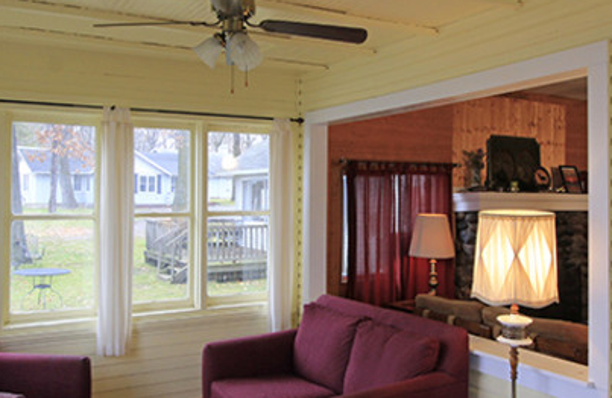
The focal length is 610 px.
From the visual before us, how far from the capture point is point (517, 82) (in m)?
3.23

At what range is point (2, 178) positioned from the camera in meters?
3.96

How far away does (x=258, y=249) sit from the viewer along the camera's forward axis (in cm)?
500

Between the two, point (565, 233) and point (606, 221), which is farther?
point (565, 233)

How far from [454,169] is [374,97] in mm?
1935

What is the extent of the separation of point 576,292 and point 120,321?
410cm

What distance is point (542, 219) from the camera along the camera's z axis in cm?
303

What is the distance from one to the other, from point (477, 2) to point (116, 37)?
2.16 metres

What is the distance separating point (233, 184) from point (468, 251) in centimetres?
229

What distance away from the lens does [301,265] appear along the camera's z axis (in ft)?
16.5

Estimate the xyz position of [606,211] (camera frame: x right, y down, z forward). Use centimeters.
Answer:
(131, 6, 281)

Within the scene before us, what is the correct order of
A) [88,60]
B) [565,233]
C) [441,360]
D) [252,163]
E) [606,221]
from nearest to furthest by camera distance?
[606,221] → [441,360] → [88,60] → [252,163] → [565,233]

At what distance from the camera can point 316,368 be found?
3.92 m

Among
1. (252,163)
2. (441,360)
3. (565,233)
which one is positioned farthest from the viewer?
(565,233)

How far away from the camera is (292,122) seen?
197 inches

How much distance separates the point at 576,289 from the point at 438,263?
1.31 m

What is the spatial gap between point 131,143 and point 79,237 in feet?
2.52

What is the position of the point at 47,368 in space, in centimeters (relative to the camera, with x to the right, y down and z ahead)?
(-151, 99, 348)

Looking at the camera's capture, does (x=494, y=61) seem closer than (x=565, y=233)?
Yes

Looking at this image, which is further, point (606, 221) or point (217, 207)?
point (217, 207)

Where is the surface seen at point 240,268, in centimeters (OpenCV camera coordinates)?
(-53, 56, 491)

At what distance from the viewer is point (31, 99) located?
13.0 ft

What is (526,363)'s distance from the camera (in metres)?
3.22
